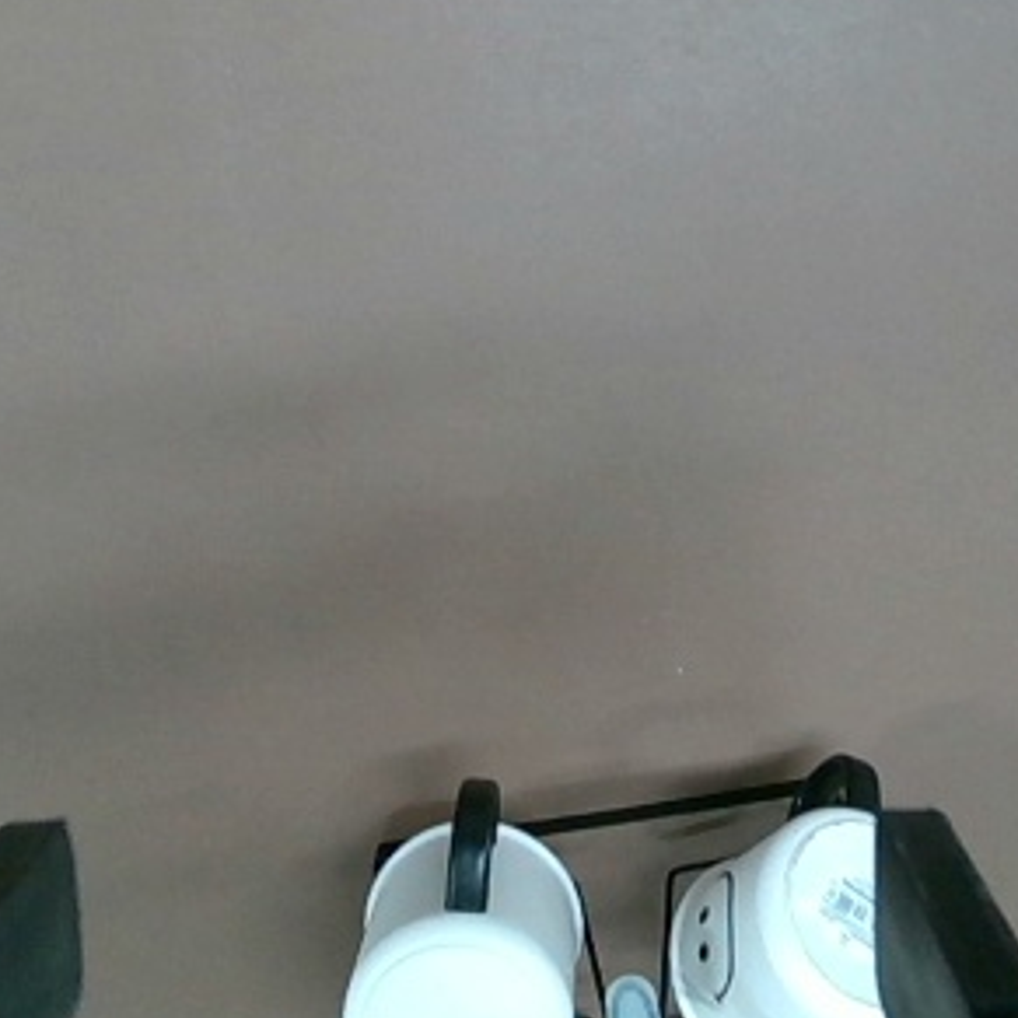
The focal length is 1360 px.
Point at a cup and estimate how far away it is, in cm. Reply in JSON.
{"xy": [463, 984], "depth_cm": 49.9}
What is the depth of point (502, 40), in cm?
60.1
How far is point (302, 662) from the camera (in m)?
0.641
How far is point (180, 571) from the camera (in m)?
0.634
